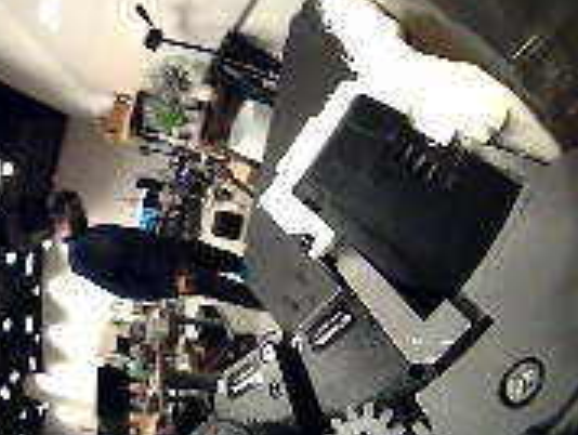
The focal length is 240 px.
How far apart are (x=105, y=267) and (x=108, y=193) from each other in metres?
5.608

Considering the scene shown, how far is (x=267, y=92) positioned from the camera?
1372 millimetres

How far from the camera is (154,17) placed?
774 mm

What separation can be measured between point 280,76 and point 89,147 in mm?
6428

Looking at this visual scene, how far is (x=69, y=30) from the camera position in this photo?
2.655ft

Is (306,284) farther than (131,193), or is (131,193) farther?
(131,193)

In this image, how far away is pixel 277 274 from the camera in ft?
1.945

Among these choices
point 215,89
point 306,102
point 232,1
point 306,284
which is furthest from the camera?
point 215,89

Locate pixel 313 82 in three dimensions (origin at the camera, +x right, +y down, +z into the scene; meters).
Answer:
(0.075, -0.324, 0.563)

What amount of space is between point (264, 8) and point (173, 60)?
825 mm

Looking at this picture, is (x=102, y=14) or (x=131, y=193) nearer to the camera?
(x=102, y=14)

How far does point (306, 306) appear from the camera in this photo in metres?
0.484

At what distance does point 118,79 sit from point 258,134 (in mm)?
1677

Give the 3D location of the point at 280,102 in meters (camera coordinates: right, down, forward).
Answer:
(-0.012, -0.346, 0.707)

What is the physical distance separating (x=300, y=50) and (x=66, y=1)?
120.5cm

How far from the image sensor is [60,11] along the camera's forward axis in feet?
2.003

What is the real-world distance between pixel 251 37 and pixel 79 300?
22.628ft

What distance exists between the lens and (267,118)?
1.154 meters

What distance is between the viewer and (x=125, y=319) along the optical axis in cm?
489.6

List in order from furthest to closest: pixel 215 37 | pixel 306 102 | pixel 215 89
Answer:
1. pixel 215 89
2. pixel 215 37
3. pixel 306 102

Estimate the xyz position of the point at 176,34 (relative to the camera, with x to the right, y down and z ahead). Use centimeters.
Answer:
(-51.4, -90.7, 91.7)

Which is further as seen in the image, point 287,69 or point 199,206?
point 199,206

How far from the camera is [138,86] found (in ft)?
5.819
